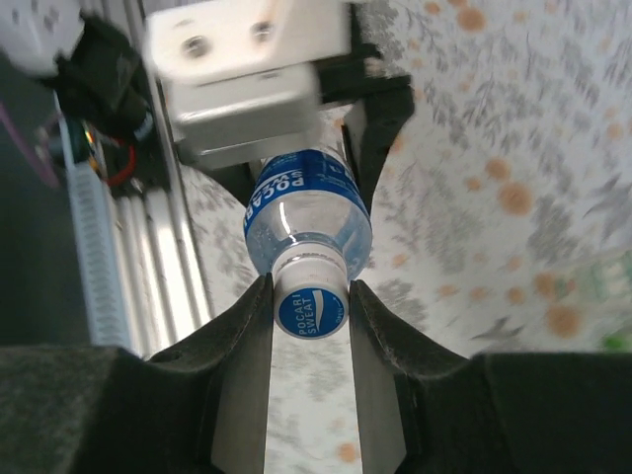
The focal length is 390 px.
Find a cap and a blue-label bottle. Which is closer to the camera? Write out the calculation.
Cap: at (310, 301), depth: about 14.5 cm
Blue-label bottle: at (307, 212), depth: about 17.2 cm
Comparison: 14.5 < 17.2
Closer: cap
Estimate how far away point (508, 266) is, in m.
0.446
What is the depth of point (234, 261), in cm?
44.8
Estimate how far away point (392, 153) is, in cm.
48.1
